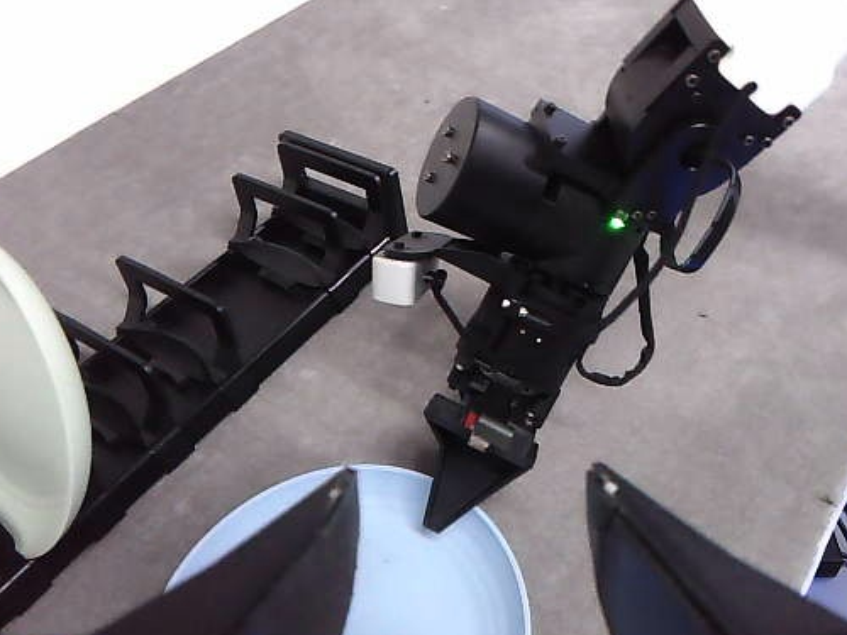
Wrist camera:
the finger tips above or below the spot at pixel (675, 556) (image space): above
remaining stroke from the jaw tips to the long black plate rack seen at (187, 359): 0.379 meters
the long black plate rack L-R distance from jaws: 0.198 meters left
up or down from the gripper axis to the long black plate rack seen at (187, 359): down
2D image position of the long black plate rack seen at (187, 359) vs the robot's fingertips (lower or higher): higher
